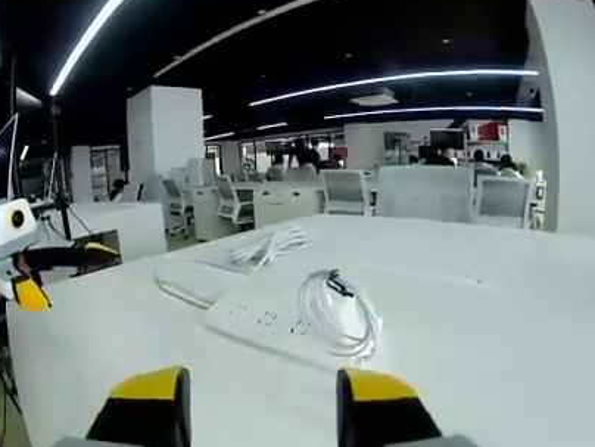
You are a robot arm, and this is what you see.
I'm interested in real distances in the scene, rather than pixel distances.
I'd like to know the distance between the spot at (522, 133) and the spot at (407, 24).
329cm.
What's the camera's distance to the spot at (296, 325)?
33cm.
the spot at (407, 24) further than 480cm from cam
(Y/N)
N.
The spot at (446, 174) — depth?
124cm.
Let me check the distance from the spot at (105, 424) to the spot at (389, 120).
584cm.
